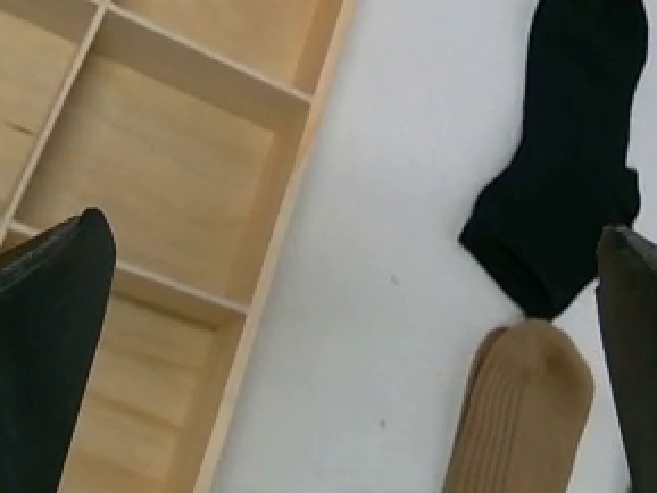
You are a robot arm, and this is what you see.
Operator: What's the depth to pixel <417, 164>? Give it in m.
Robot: That's 0.510 m.
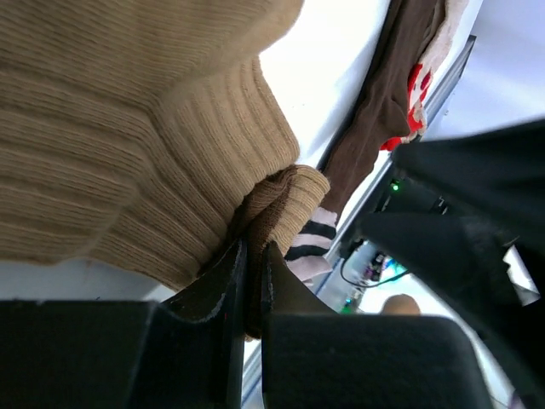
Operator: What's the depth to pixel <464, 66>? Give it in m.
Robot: That's 0.538 m.
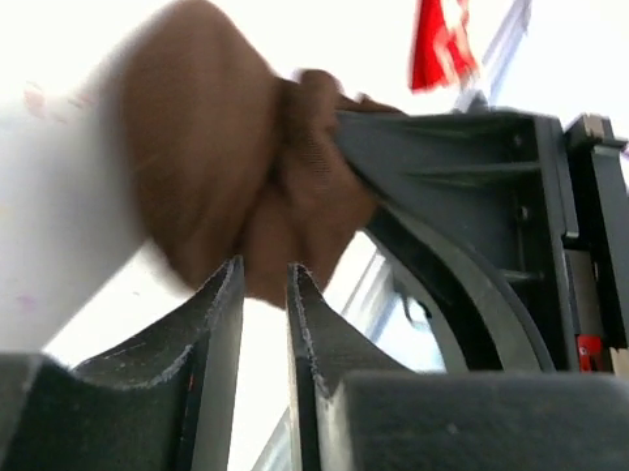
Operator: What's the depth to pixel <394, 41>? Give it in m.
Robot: That's 0.282 m.
